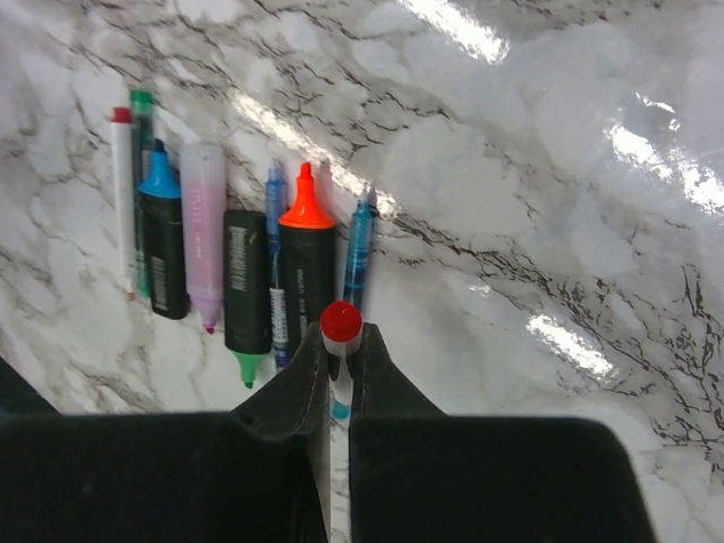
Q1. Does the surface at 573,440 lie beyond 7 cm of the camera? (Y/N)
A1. N.

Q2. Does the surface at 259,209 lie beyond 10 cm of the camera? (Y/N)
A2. Y.

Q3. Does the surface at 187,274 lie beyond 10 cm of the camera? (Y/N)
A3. Y.

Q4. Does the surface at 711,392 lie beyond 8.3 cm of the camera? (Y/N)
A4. Y.

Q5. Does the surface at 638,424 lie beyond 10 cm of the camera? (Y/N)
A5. Y.

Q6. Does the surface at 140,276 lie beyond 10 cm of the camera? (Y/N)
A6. Y.

